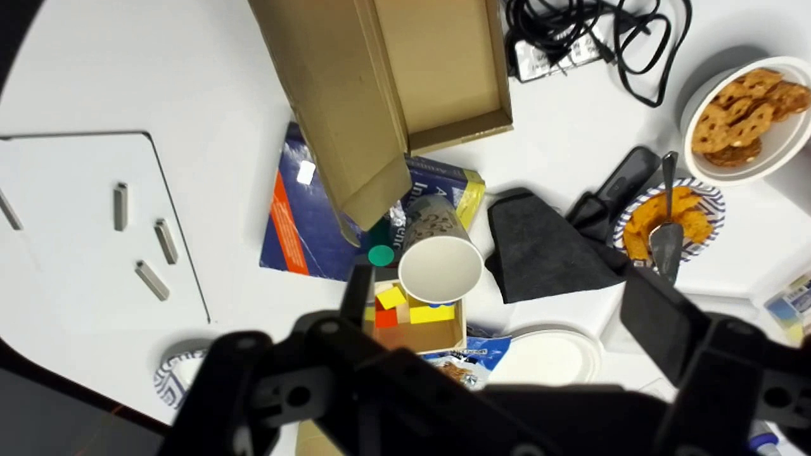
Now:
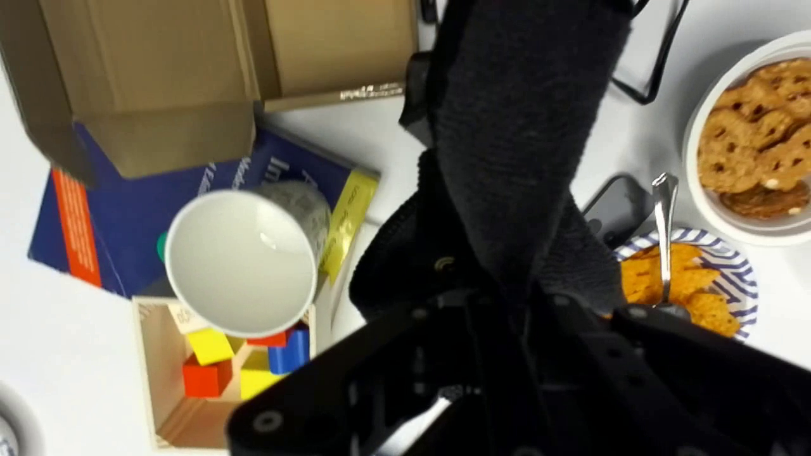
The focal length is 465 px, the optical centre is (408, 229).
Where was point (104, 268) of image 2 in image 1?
[309, 263]
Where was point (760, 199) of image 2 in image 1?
[729, 153]
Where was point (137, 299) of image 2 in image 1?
hidden
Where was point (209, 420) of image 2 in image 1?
[393, 335]
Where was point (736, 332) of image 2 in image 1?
[711, 233]
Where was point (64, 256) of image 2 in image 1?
[284, 261]
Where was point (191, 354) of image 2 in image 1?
[379, 305]
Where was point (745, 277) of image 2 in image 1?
[718, 201]
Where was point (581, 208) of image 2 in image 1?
[612, 170]
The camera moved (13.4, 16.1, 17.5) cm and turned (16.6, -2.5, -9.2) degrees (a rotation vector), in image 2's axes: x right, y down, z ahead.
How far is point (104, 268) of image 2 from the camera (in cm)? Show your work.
Same point in image 1: (309, 263)
Lens distortion: small
With the camera's turn undone = (309, 263) rotated by (-16.6, 2.5, 9.2) degrees = (309, 388)
Shift in x = 309 − 104 = 205 px
Pixels from centre = 309 − 408 = -99 px
Depth = (focal length × move right − pixels from centre × move ahead) / shift = (465 × 13.4 − (-99) × 17.5) / 205 = (6231 − (-1732.5)) / 205 = 7963.5 / 205 = 38.8 cm
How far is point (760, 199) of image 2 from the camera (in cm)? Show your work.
Same point in image 1: (729, 153)
Lens distortion: small
With the camera's turn undone = (729, 153) rotated by (-16.6, 2.5, 9.2) degrees = (761, 344)
Shift in y = 344 − 199 = 145 px
Pixels from centre = 344 − 229 = 115 px
Depth = (focal length × move down − pixels from centre × move ahead) / shift = (465 × 16.1 − 115 × 17.5) / 145 = (7486.5 − 2012.5) / 145 = 5474 / 145 = 37.8 cm
